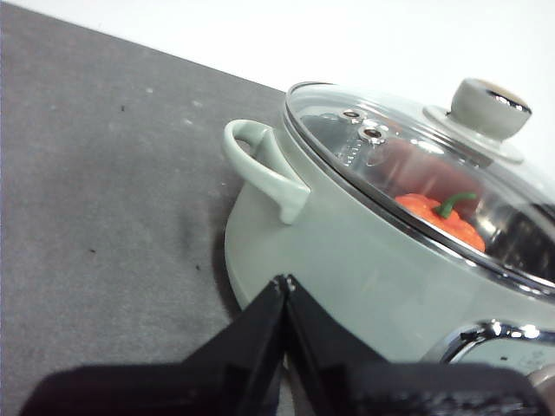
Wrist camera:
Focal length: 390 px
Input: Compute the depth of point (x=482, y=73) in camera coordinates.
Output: Point (x=482, y=73) sits about 88.8 cm away.
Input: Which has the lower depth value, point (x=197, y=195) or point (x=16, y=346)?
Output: I'd say point (x=16, y=346).
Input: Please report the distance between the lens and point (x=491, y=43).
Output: 84.3 cm, roughly.
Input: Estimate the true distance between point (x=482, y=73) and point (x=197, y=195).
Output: Close to 79.0 cm.
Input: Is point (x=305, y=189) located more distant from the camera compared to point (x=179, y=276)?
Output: No.
